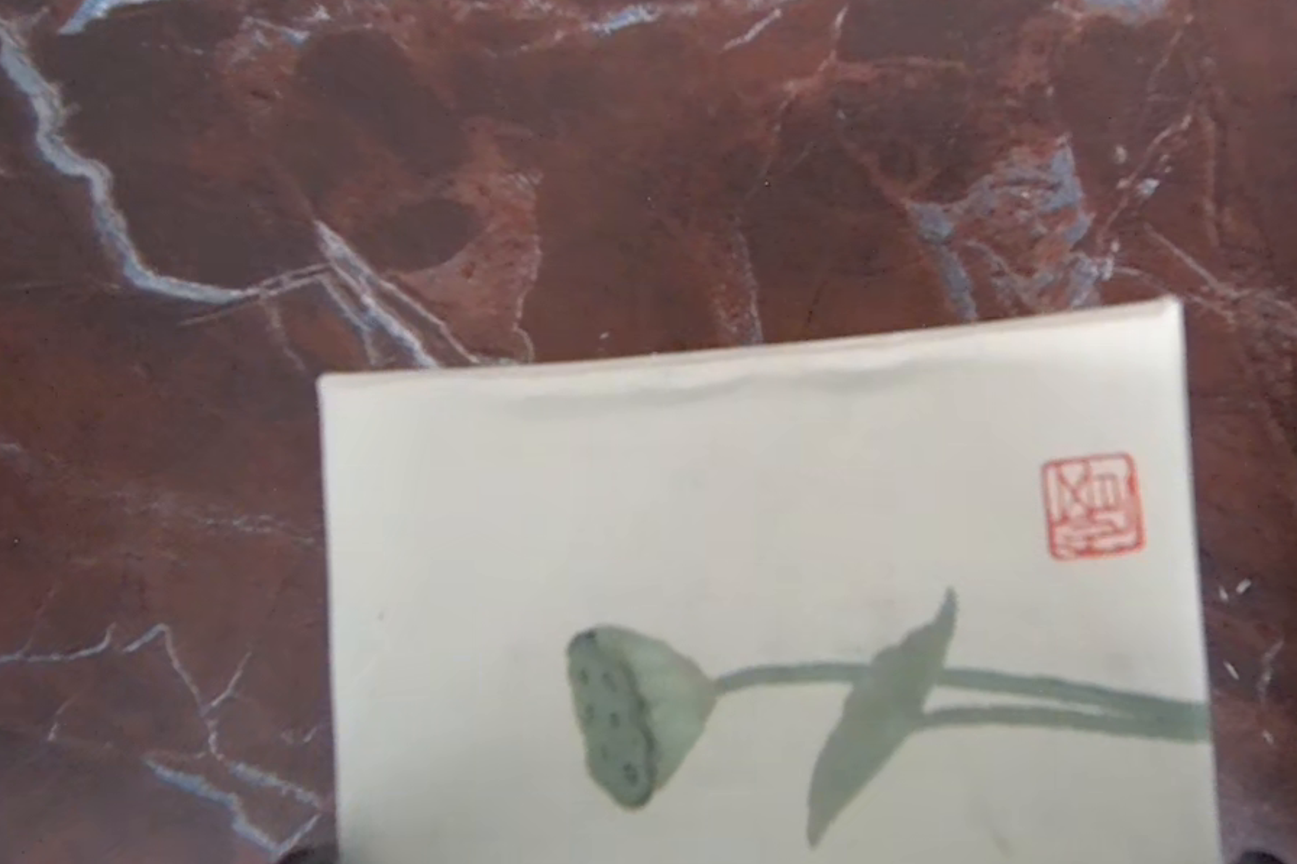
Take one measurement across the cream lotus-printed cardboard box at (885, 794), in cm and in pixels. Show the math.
Physical size ≈ 8.1 cm
Endpoints: (341, 843), (1212, 766)
Size in pixels = √((1212 - 341)² + (843 - 766)²) = 874 px
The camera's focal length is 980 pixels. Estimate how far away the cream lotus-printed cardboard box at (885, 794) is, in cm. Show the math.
Distance from the camera = focal length × physical size / size in pixels = 980 × 8.1 / 874 = 9.1 cm
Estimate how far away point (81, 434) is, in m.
0.137
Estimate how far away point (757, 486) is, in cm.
9.3
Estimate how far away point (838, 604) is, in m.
0.091
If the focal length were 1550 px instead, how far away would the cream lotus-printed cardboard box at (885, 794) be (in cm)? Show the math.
Distance from the camera = focal length × physical size / size in pixels = 1550 × 8.1 / 874 = 14.4 cm
